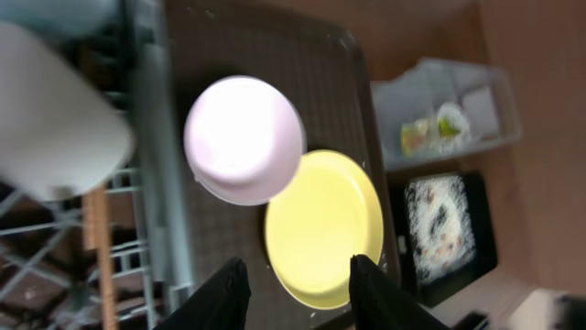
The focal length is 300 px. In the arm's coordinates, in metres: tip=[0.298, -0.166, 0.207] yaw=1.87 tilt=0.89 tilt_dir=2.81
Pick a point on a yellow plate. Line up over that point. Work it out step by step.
Yellow plate: at (324, 214)
Spot straight below the gripper: (183, 250)
Offset right in the image ≈ 0.197 m
Offset up in the image ≈ 0.034 m
Image right, in the arm's axes = (cos(yaw), sin(yaw)) = (cos(1.87), sin(1.87)) = (-0.295, 0.956)
Image up, in the arm's axes = (-sin(yaw), cos(yaw)) = (-0.956, -0.295)
Move = offset right × image right + offset up × image up = 0.197 × (-0.295, 0.956) + 0.034 × (-0.956, -0.295) = (-0.091, 0.178) m
Goal = tip + move = (0.298, -0.166) + (-0.091, 0.178) = (0.207, 0.012) m
Distance to move = √((-0.091)² + 0.178²) = 0.200 m
Lined up before moving (within 0.02 m)? 0.200 ≥ 0.02, so no
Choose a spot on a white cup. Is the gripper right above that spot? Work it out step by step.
White cup: at (66, 137)
Spot straight below the gripper: (183, 250)
Offset right in the image ≈ -0.070 m
Offset up in the image ≈ 0.064 m
Image right, in the arm's axes = (cos(yaw), sin(yaw)) = (cos(1.87), sin(1.87)) = (-0.295, 0.956)
Image up, in the arm's axes = (-sin(yaw), cos(yaw)) = (-0.956, -0.295)
Move = offset right × image right + offset up × image up = -0.070 × (-0.295, 0.956) + 0.064 × (-0.956, -0.295) = (-0.041, -0.086) m
Goal = tip + move = (0.298, -0.166) + (-0.041, -0.086) = (0.257, -0.252) m
Distance to move = √((-0.041)² + (-0.086)²) = 0.095 m
Lined up (within 0.02 m)? 0.095 ≥ 0.02, so no
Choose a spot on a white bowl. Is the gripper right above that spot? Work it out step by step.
White bowl: at (243, 133)
Spot straight below the gripper: (183, 250)
Offset right in the image ≈ 0.077 m
Offset up in the image ≈ 0.118 m
Image right, in the arm's axes = (cos(yaw), sin(yaw)) = (cos(1.87), sin(1.87)) = (-0.295, 0.956)
Image up, in the arm's axes = (-sin(yaw), cos(yaw)) = (-0.956, -0.295)
Move = offset right × image right + offset up × image up = 0.077 × (-0.295, 0.956) + 0.118 × (-0.956, -0.295) = (-0.136, 0.039) m
Goal = tip + move = (0.298, -0.166) + (-0.136, 0.039) = (0.162, -0.127) m
Distance to move = √((-0.136)² + 0.039²) = 0.141 m
Lined up (within 0.02 m)? 0.141 ≥ 0.02, so no
